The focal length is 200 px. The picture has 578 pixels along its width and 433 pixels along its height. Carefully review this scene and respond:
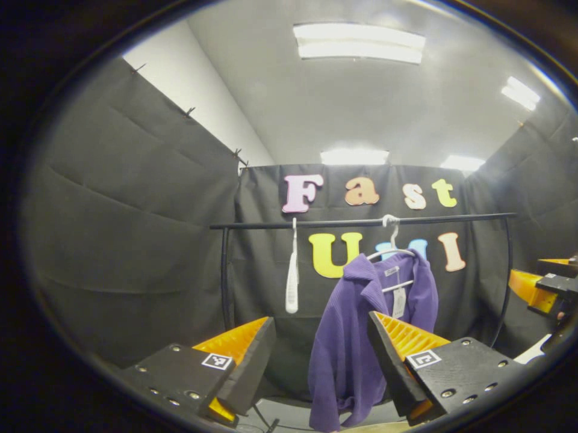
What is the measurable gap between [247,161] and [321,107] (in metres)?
1.371

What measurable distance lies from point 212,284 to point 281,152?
288.3 cm

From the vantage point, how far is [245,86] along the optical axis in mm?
1820

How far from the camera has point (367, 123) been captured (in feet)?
7.357

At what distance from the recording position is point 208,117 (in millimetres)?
1509

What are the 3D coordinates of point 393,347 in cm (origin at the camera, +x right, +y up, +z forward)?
(5.7, -8.7, 7.4)

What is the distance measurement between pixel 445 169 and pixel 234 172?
1701mm

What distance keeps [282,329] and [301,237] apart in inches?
26.05

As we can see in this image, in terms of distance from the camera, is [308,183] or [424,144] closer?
[308,183]

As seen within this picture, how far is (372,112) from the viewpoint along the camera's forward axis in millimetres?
1999

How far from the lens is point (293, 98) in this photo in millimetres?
1996

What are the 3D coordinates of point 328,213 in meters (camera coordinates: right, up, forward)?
(0.261, 0.025, 1.260)

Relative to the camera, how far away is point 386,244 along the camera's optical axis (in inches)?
41.51

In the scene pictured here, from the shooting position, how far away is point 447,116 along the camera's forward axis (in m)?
1.538

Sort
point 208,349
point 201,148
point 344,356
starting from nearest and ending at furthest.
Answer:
point 208,349 → point 344,356 → point 201,148

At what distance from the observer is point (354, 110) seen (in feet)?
6.698

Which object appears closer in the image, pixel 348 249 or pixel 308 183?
pixel 348 249

